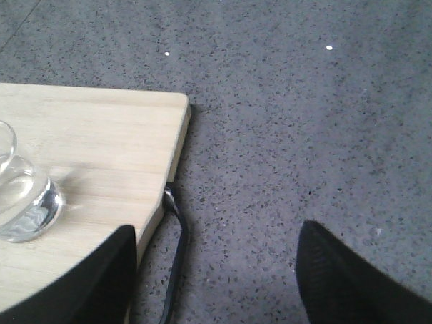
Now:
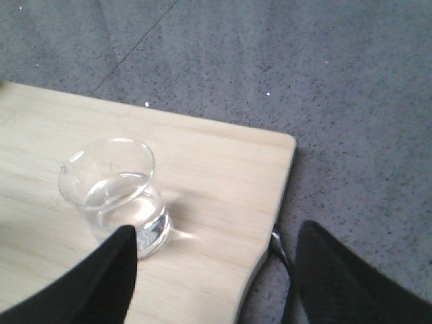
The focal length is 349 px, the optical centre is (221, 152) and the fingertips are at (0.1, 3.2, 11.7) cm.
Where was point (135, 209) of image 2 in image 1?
[19, 189]
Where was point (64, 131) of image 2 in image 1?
out of view
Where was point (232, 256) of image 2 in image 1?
[124, 219]
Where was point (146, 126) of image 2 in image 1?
[35, 104]
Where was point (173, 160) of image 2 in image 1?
[64, 135]
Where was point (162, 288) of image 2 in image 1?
[55, 262]
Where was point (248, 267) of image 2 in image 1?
[140, 226]
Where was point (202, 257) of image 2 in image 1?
[95, 226]
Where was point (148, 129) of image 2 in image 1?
[37, 107]
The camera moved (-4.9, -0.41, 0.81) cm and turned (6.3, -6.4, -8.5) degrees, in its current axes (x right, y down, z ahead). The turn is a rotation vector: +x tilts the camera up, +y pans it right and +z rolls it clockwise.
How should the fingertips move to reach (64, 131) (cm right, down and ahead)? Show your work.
In image 1: out of view, so can't triangulate
Depth ≈ 29.5 cm
Right of the camera ≈ -13.1 cm
Down from the camera ≈ -1.8 cm
Offset = (right, down, depth) − fingertips = (-13.1, -1.8, 29.5) − (0.1, 3.2, 11.7) = (-13.2, -5.0, 17.8) cm
Would the fingertips close on that exact spot? no
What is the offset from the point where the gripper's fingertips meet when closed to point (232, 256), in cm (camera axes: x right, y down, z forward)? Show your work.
In image 1: (124, 219)
Lens distortion: small
With the camera's turn undone = (124, 219) rotated by (-6.3, 6.4, 8.5) degrees = (151, 245)
Parallax in x = 151 − 232 = -81 px
Pixels from centre = 151 − 221 = -70 px
Depth = (focal length × move right − pixels from centre × move ahead) / parallax = (349 × (-4.9) − (-70) × 0.81) / (-81) = (-1710.1 − (-56.7)) / (-81) = -1653.4 / (-81) = 20.4 cm
Right of the camera = (x − centre x) × depth / focal length = (232 − 221) × 20.4 / 349 = 0.6 cm
Down from the camera = (y − centre y) × depth / focal length = (256 − 152) × 20.4 / 349 = 6.1 cm
Offset = (right, down, depth) − fingertips = (0.6, 6.1, 20.4) − (0.1, 3.2, 11.7) = (0.5, 2.9, 8.7) cm
Would the fingertips close on that exact spot? no
